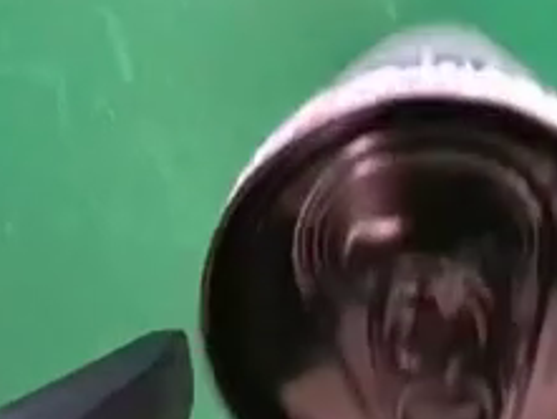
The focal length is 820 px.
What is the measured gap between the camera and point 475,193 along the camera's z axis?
0.099m

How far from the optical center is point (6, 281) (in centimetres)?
27.6

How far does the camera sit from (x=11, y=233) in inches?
10.71

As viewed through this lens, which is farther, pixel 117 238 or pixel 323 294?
pixel 117 238

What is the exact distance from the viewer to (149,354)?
99 mm

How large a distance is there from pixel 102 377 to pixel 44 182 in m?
0.183

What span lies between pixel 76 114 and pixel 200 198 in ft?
0.144

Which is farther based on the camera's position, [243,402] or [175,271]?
[175,271]

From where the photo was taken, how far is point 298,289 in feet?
0.343

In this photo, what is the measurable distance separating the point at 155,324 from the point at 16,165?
2.53 inches

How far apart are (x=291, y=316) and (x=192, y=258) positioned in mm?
161

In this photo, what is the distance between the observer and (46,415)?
82mm

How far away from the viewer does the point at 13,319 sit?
0.279 m

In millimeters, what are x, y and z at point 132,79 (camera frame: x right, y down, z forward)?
(-42, -38, 254)

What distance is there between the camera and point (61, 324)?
0.277 meters

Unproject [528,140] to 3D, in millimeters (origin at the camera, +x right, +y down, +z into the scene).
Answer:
(30, -8, 96)

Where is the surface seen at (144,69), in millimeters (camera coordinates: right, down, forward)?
(-38, -41, 252)

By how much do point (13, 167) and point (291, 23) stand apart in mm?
96

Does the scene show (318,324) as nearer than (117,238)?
Yes

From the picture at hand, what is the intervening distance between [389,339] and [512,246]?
0.064ft

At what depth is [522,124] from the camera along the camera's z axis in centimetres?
9.6
